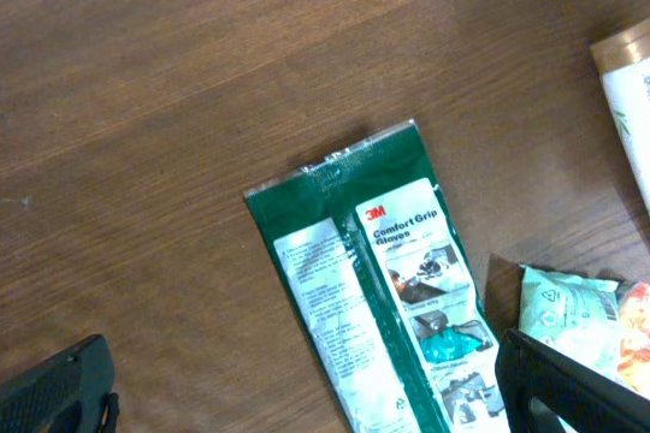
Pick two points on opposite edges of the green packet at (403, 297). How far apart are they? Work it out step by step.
Real span ≈ 13.4 cm
Edges: (308, 335), (470, 271)
Span in pixels = √((470 − 308)² + (335 − 271)²) = 174 px
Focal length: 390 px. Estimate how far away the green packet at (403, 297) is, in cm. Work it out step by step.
Distance from the camera = focal length × real span / span in pixels = 390 × 13.4 / 174 = 30.0 cm
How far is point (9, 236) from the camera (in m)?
0.298
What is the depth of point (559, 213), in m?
0.334
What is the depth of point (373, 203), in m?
0.301
